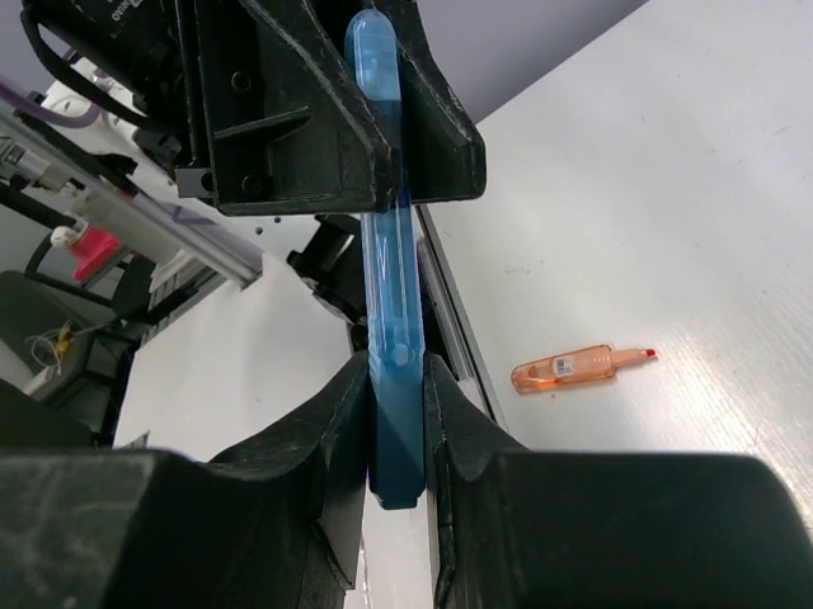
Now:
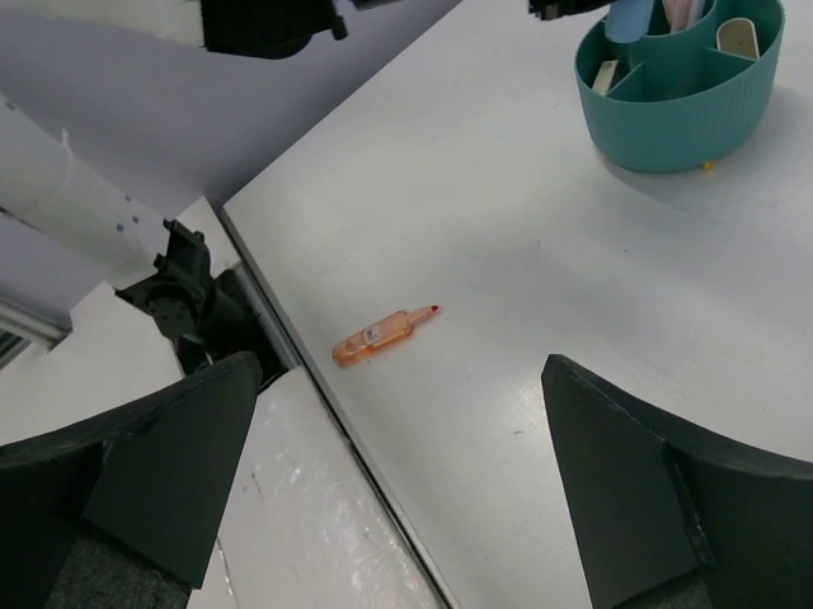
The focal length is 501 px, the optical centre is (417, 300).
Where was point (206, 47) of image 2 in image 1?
moved
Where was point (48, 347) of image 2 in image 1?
[241, 286]
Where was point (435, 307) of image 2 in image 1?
[651, 352]
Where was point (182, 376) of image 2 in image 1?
[351, 351]
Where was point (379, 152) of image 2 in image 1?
[601, 131]
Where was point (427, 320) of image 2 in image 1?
[637, 365]
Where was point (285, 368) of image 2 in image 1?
[455, 374]
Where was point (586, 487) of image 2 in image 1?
on the gripper
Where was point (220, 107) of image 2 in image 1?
hidden
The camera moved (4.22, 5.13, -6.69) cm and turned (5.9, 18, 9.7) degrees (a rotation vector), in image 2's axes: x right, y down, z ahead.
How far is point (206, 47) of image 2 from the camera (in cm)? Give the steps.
In image 1: it moved, so can't triangulate
Depth ≈ 29.4 cm
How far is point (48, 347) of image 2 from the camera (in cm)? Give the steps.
In image 1: (241, 286)
Lens distortion: small
Corrected for the turn = (241, 286) rotated by (-5.9, -18, -9.7) degrees = (38, 391)
Disparity in y = 391 - 347 = 44 px
Pixels from centre = 391 - 300 = 91 px
Depth = (focal length * move down - pixels from centre * move ahead) / disparity = (501 * 5.13 - 91 * (-6.69)) / 44 = (2570.13 - (-608.79)) / 44 = 3178.92 / 44 = 72.2 cm
